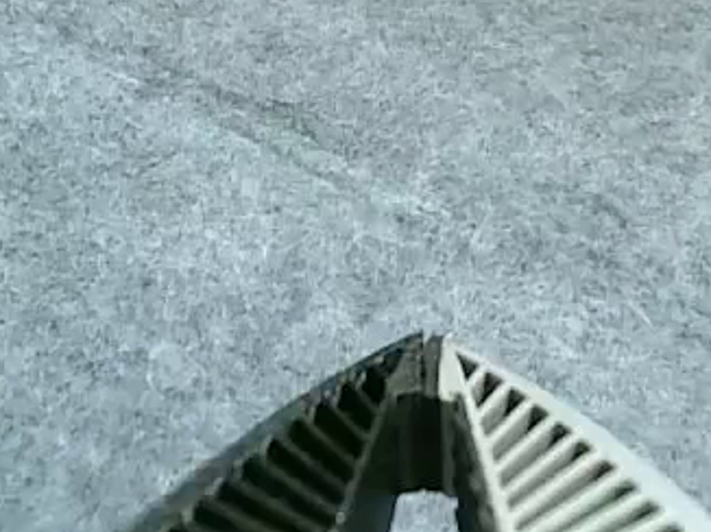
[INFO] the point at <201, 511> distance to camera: 10 cm
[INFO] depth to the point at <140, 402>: 17 cm
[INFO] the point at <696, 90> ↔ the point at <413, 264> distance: 7 cm
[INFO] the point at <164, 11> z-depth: 20 cm
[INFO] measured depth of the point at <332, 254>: 18 cm
